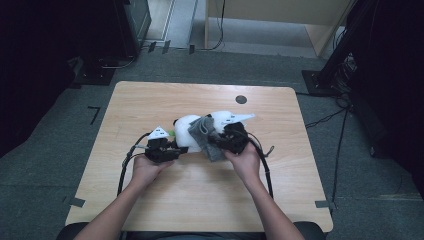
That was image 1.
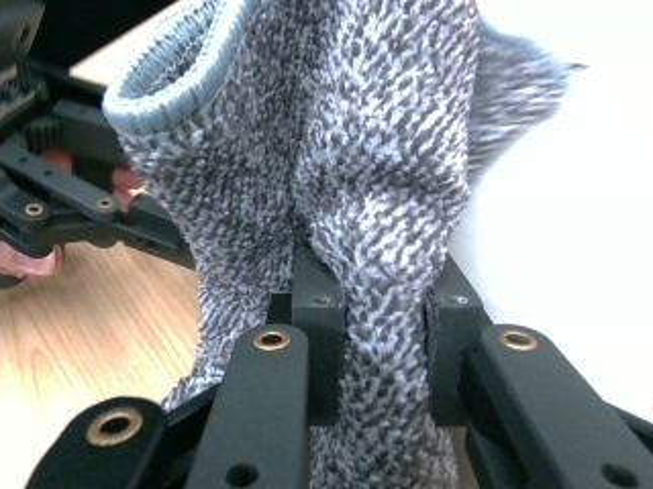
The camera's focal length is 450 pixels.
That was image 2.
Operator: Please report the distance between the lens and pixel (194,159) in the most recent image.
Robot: 0.08 m
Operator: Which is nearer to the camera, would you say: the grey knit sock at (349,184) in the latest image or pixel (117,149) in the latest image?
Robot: the grey knit sock at (349,184) in the latest image
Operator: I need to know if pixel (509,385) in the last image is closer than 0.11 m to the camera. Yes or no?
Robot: yes
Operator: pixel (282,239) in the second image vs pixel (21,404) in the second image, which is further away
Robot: pixel (21,404) in the second image
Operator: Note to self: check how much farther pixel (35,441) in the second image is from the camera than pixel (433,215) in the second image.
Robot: 0.14 m
